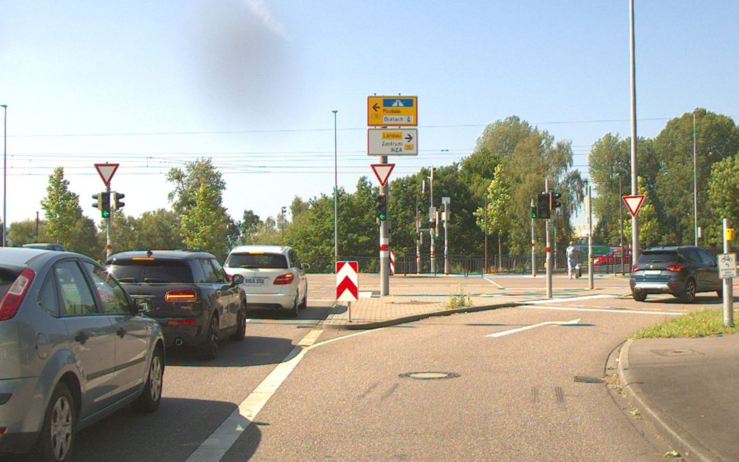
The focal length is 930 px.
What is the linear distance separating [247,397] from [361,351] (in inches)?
179

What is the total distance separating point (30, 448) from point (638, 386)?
610 centimetres

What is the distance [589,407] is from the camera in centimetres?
906

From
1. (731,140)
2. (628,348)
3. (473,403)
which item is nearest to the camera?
(473,403)

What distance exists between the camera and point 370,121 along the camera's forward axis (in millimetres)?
30566

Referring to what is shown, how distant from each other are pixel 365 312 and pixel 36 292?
1487cm

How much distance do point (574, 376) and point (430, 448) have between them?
4.38m

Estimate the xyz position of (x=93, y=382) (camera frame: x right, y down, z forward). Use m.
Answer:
(-2.05, 1.07, 7.02)

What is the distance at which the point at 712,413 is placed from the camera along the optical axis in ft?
25.9

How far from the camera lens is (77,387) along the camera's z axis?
673cm

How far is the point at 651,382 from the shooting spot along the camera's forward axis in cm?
973

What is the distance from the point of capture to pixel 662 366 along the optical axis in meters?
11.1

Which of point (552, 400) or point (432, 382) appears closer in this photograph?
point (552, 400)

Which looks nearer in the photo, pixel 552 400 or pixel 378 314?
pixel 552 400

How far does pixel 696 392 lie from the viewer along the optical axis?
9049mm

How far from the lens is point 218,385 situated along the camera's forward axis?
10.7 meters

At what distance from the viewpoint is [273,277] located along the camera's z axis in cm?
2053

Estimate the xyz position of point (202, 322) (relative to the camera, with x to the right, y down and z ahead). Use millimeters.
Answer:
(-2238, 1177, 12647)

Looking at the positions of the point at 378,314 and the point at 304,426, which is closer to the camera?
the point at 304,426

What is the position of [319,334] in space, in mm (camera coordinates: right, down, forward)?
(-895, 1797, 16998)

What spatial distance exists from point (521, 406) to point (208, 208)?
67338 millimetres

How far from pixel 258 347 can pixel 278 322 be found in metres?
4.92

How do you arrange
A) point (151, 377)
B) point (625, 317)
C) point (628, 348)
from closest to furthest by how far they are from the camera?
point (151, 377) < point (628, 348) < point (625, 317)
